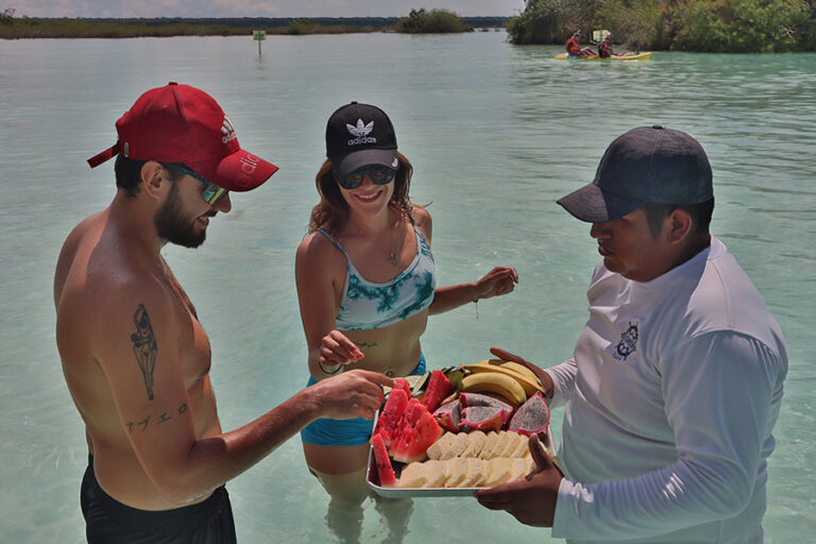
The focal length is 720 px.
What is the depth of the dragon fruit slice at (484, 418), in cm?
272.3
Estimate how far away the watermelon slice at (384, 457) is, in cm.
244.1
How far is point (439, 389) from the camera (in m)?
2.939
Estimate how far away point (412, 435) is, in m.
2.607
